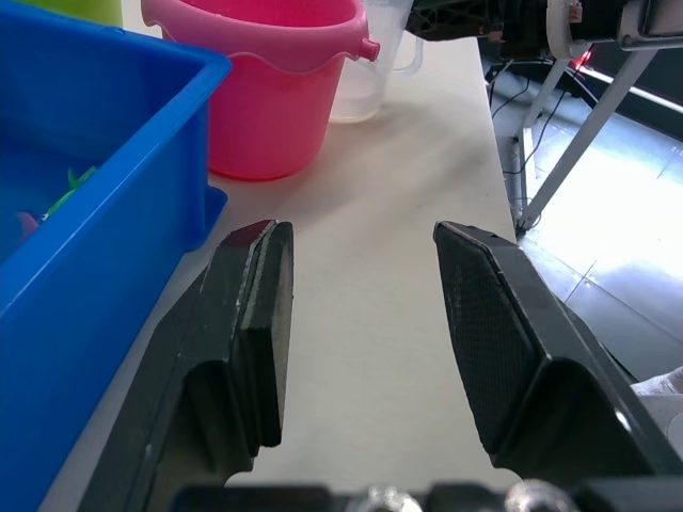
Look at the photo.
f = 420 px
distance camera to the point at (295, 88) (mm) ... 216
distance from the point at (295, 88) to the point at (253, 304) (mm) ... 180
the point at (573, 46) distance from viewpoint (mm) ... 269
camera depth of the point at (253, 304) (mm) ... 62
